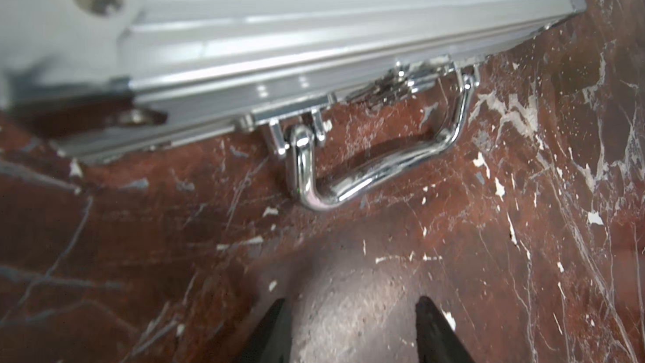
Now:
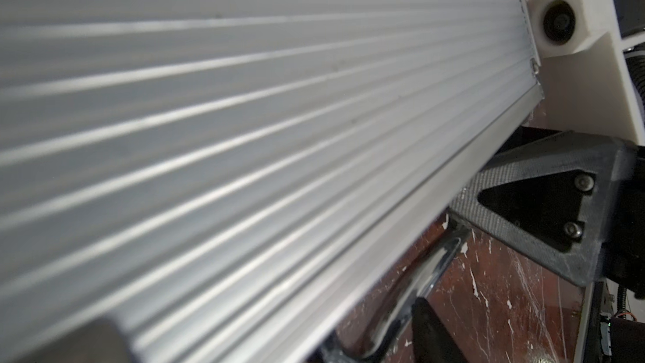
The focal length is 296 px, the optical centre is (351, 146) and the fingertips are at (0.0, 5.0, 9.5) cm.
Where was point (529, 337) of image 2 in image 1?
[589, 312]
